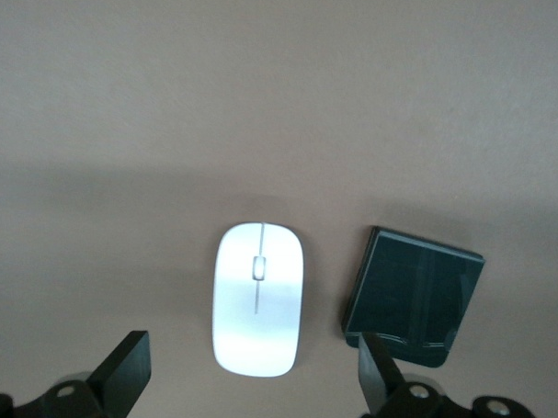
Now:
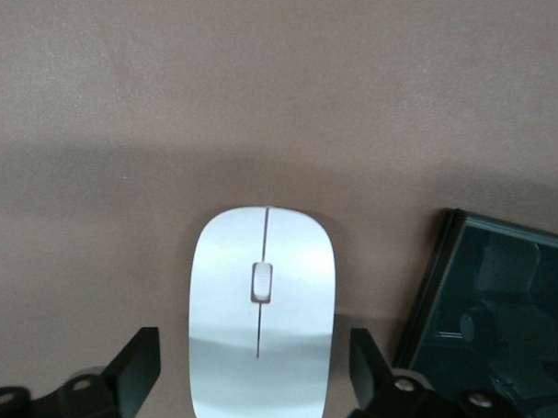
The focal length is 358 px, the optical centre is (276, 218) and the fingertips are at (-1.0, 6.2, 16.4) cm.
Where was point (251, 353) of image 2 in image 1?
[252, 310]
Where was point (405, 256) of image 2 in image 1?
[347, 255]
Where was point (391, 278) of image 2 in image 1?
[338, 269]
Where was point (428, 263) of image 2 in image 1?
[361, 259]
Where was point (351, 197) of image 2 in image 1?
[314, 217]
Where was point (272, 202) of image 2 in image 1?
[266, 219]
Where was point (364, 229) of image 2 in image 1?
[322, 237]
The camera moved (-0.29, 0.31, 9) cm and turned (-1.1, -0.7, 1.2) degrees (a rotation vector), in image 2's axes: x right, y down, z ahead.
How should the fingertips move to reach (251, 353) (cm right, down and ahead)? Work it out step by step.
Same point in image 1: (252, 310)
Lens distortion: small
Corrected for the turn = (252, 310) rotated by (1.1, 0.7, -1.2) degrees = (258, 303)
Disparity in y = 303 - 353 = -50 px
Pixels from centre = 303 - 218 = 85 px
Depth = (focal length * move down - pixels from centre * move ahead) / disparity = (358 * 0.31 - 85 * 9) / (-50) = (110.98 - 765) / (-50) = -654.02 / (-50) = 13.1 cm
Right of the camera = (x - centre x) * depth / focal length = (251 - 276) * 13.1 / 358 = -0.9 cm
Down from the camera = (y - centre y) * depth / focal length = (353 - 218) * 13.1 / 358 = 4.9 cm
Offset = (right, down, depth) - fingertips = (-0.9, 4.9, 13.1) - (-1.0, 6.2, 16.4) = (0.1, -1.3, -3.3) cm
Is that point where the fingertips would close? maybe
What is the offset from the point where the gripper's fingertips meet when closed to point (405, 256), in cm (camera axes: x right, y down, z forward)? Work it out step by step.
Same point in image 1: (347, 255)
Lens distortion: small
Corrected for the turn = (347, 255) rotated by (1.1, 0.7, -1.2) degrees = (352, 247)
Disparity in x = 352 - 405 = -53 px
Pixels from centre = 352 - 276 = 76 px
Depth = (focal length * move right - pixels from centre * move ahead) / disparity = (358 * (-0.29) - 76 * 9) / (-53) = (-103.82 - 684) / (-53) = -787.82 / (-53) = 14.9 cm
Right of the camera = (x - centre x) * depth / focal length = (405 - 276) * 14.9 / 358 = 5.4 cm
Down from the camera = (y - centre y) * depth / focal length = (256 - 218) * 14.9 / 358 = 1.6 cm
Offset = (right, down, depth) - fingertips = (5.4, 1.6, 14.9) - (-1.0, 6.2, 16.4) = (6.4, -4.6, -1.5) cm
Is that point where the fingertips would close? no
